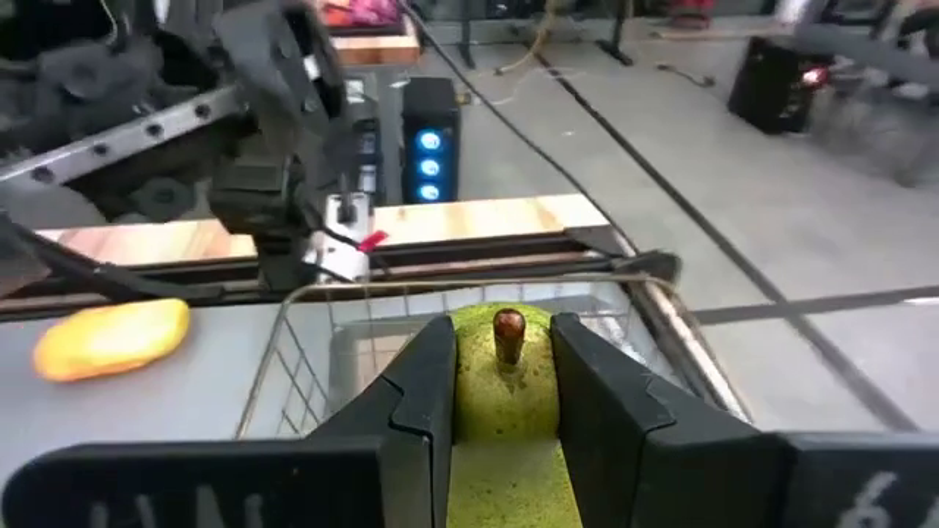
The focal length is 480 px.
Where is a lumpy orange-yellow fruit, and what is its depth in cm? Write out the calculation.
Pixel: (109, 339)
Opposite edges: (106, 307), (117, 373)
Apparent size = √((117 − 106)² + (373 − 307)²) = 67 px
True size ≈ 5.8 cm
Distance from the camera = focal length × true size / apparent size = 480 × 5.8 / 67 = 41.6 cm
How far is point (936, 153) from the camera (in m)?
2.234
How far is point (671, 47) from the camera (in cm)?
400.2
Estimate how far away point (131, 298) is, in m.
0.452
